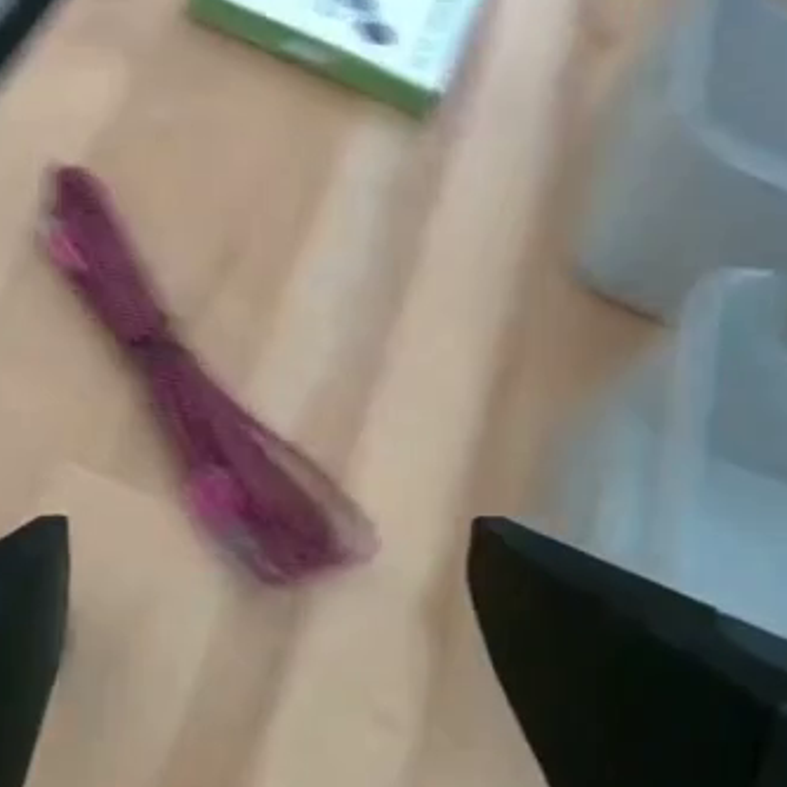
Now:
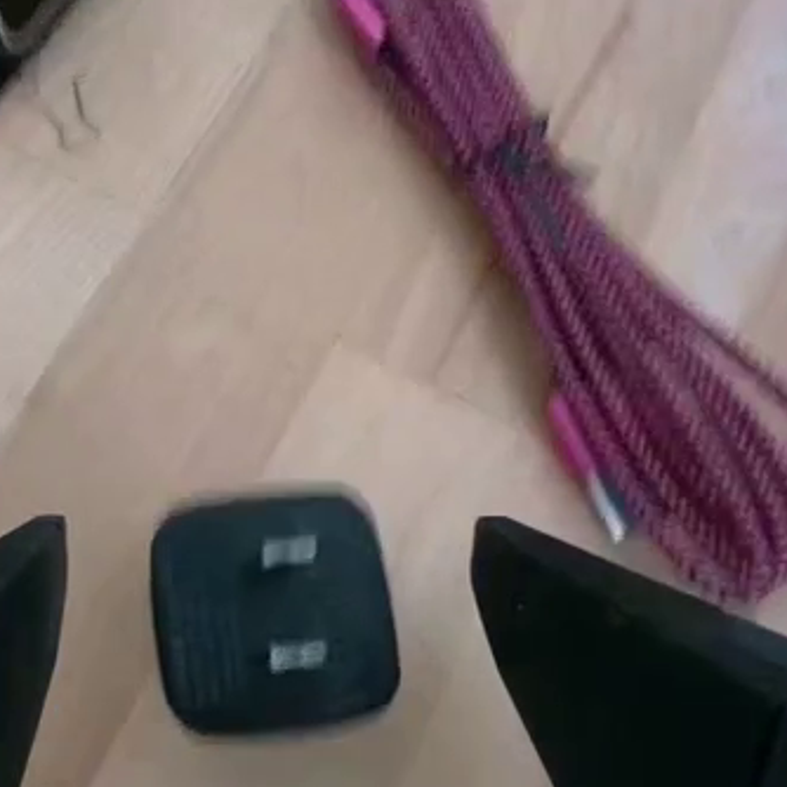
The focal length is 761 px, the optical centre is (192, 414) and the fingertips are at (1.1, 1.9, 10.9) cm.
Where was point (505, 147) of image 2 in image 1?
[155, 331]
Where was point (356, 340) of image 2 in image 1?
[71, 455]
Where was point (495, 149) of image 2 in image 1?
[149, 333]
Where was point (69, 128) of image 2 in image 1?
out of view
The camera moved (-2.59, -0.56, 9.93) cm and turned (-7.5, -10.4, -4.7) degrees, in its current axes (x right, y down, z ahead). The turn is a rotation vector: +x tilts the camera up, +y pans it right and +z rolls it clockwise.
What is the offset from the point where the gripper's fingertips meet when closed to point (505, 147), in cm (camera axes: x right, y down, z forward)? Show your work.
Match in image 1: (155, 331)
Lens distortion: small
Without the rotation = (155, 331) rotated by (7.5, 10.4, 4.7) degrees = (306, 230)
Shift in x = 306 - 505 = -199 px
Pixels from centre = 306 - 192 = 114 px
Depth = (focal length * move right - pixels from centre * move ahead) / shift = (761 * (-2.59) - 114 * 9.93) / (-199) = (-1970.99 - 1132.02) / (-199) = -3103.01 / (-199) = 15.6 cm
Right of the camera = (x - centre x) * depth / focal length = (505 - 192) * 15.6 / 761 = 6.4 cm
Down from the camera = (y - centre y) * depth / focal length = (147 - 414) * 15.6 / 761 = -5.5 cm
Offset = (right, down, depth) - fingertips = (6.4, -5.5, 15.6) - (1.1, 1.9, 10.9) = (5.3, -7.4, 4.7) cm
Is that point where the fingertips would close? no
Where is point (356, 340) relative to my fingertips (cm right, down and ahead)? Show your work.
Match in image 1: (71, 455)
Lens distortion: small
Without the rotation = (71, 455) rotated by (7.5, 10.4, 4.7) degrees = (211, 351)
Shift in x = 211 - 356 = -145 px
Pixels from centre = 211 - 192 = 19 px
Depth = (focal length * move right - pixels from centre * move ahead) / shift = (761 * (-2.59) - 19 * 9.93) / (-145) = (-1970.99 - 188.67) / (-145) = -2159.66 / (-145) = 14.9 cm
Right of the camera = (x - centre x) * depth / focal length = (356 - 192) * 14.9 / 761 = 3.2 cm
Down from the camera = (y - centre y) * depth / focal length = (340 - 414) * 14.9 / 761 = -1.4 cm
Offset = (right, down, depth) - fingertips = (3.2, -1.4, 14.9) - (1.1, 1.9, 10.9) = (2.1, -3.3, 4.0) cm
Is that point where the fingertips would close? no
